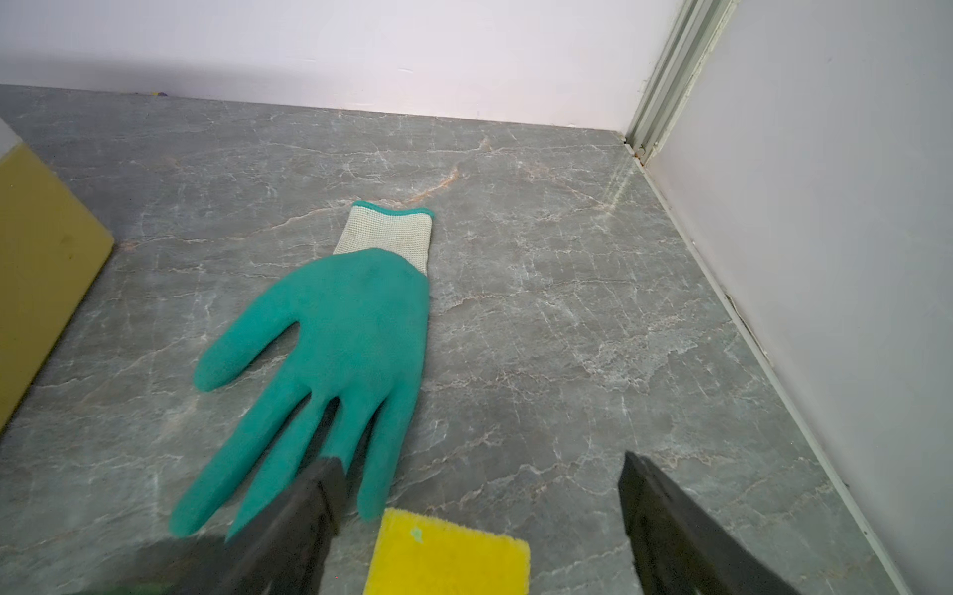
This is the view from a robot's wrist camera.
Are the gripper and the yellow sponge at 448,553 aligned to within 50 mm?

no

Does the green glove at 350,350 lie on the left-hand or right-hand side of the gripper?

left

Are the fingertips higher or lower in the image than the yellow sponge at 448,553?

higher

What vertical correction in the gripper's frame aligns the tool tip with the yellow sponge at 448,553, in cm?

down 7.4 cm

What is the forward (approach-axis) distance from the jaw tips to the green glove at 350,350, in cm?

9.3 cm

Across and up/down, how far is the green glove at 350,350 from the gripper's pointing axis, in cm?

left 7.4 cm / down 2.6 cm

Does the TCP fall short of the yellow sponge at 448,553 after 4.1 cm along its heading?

no

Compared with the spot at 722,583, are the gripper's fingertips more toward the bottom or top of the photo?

top

